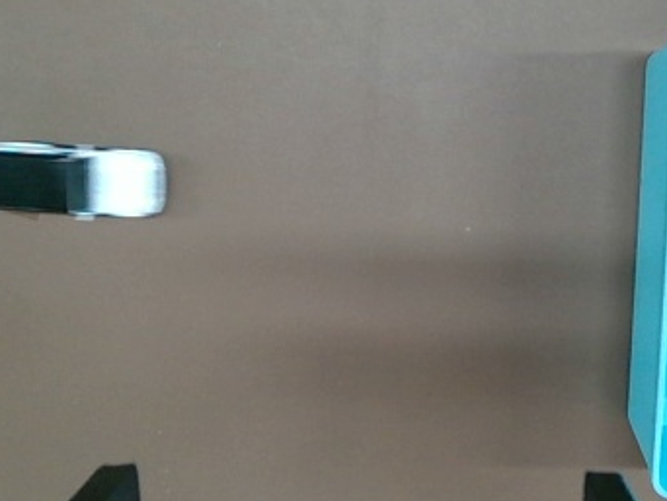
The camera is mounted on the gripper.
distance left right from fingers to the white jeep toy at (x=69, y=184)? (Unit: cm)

22.6 centimeters to the left

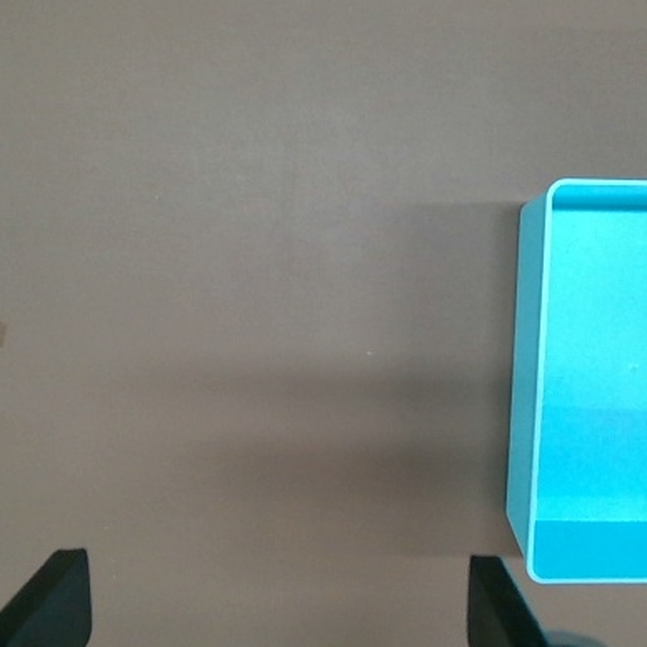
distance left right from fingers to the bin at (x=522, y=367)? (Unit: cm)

18.5 centimeters to the right

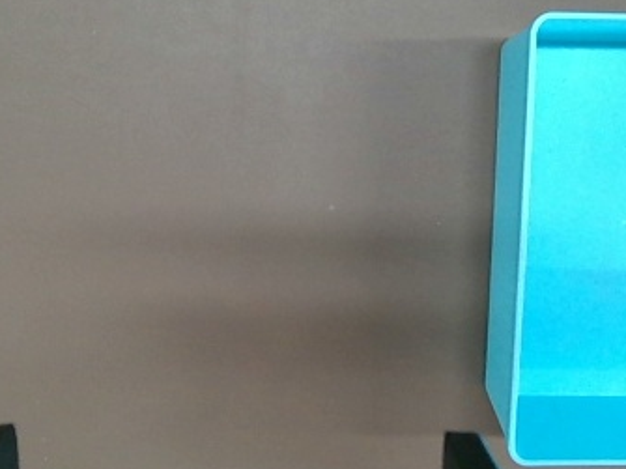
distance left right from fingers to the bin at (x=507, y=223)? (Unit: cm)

18.2 centimeters to the right

